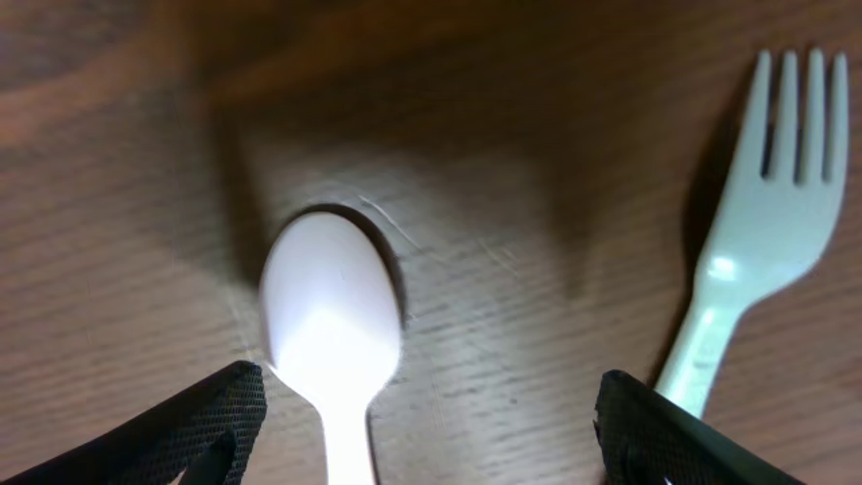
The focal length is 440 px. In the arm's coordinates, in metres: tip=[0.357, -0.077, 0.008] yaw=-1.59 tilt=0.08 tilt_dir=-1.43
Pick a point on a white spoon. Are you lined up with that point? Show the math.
White spoon: pixel (327, 294)
Going straight down, the gripper lands at: (420, 340)
Offset right in the image: about -0.021 m
Offset up in the image: about 0.021 m
Image right, in the arm's axes = (cos(yaw), sin(yaw)) = (cos(-1.59), sin(-1.59)) = (-0.019, -1.000)
Image up, in the arm's axes = (-sin(yaw), cos(yaw)) = (1.000, -0.019)
Move = offset right * image right + offset up * image up = -0.021 * (-0.019, -1.000) + 0.021 * (1.000, -0.019) = (0.021, 0.021) m
New position = tip + move = (0.357, -0.077) + (0.021, 0.021) = (0.378, -0.056) m
Distance to move = sqrt(0.021^2 + 0.021^2) = 0.030 m
Lined up (within 0.02 m)? 0.030 >= 0.02, so no
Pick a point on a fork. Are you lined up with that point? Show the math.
Fork: pixel (776, 214)
Going straight down, the gripper lands at: (420, 340)
Offset right in the image: about 0.074 m
Offset up in the image: about 0.038 m
Image right, in the arm's axes = (cos(yaw), sin(yaw)) = (cos(-1.59), sin(-1.59)) = (-0.019, -1.000)
Image up, in the arm's axes = (-sin(yaw), cos(yaw)) = (1.000, -0.019)
Move = offset right * image right + offset up * image up = 0.074 * (-0.019, -1.000) + 0.038 * (1.000, -0.019) = (0.037, -0.075) m
New position = tip + move = (0.357, -0.077) + (0.037, -0.075) = (0.394, -0.152) m
Distance to move = sqrt(0.037^2 + (-0.075)^2) = 0.084 m
Lined up (within 0.02 m)? 0.084 >= 0.02, so no
